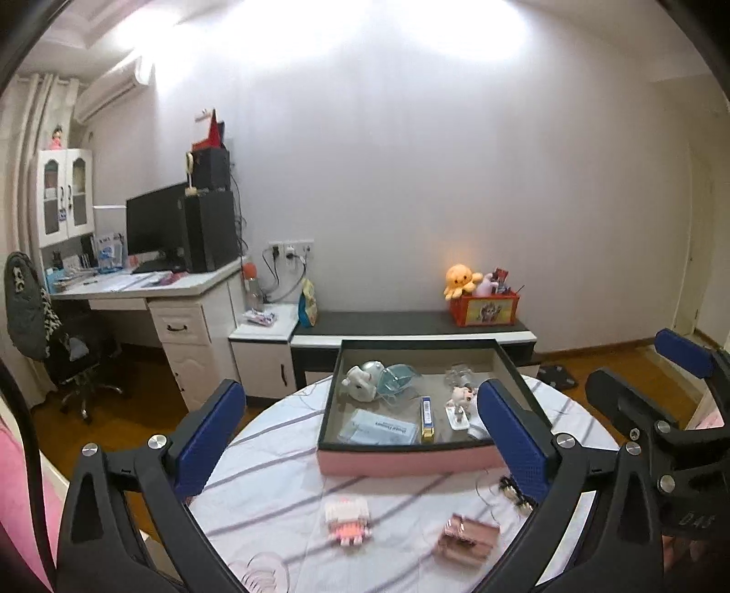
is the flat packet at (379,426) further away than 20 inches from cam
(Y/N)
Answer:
N.
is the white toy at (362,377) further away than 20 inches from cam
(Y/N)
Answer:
N.
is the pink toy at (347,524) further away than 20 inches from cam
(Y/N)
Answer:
N.
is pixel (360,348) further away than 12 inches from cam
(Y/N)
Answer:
Y.
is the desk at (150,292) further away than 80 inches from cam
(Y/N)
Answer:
N.
